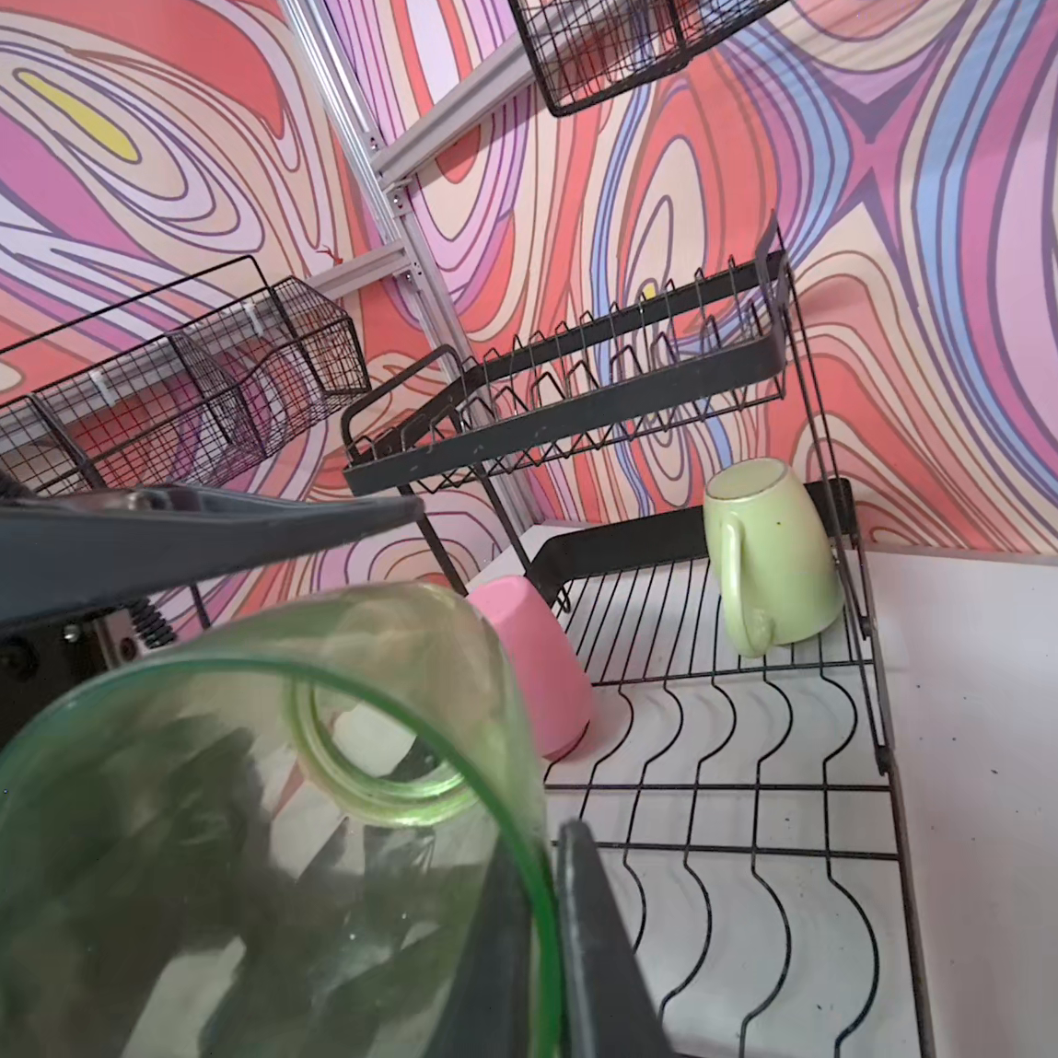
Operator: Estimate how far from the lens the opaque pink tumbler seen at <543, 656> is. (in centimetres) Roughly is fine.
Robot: 42 centimetres
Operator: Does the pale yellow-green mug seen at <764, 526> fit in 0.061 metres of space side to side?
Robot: No
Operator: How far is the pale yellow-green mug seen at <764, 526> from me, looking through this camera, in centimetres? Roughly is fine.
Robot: 41 centimetres
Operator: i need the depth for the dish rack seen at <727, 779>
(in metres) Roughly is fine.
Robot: 0.36 metres
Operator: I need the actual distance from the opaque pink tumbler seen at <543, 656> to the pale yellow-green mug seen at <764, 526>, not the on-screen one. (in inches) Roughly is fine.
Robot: 7 inches
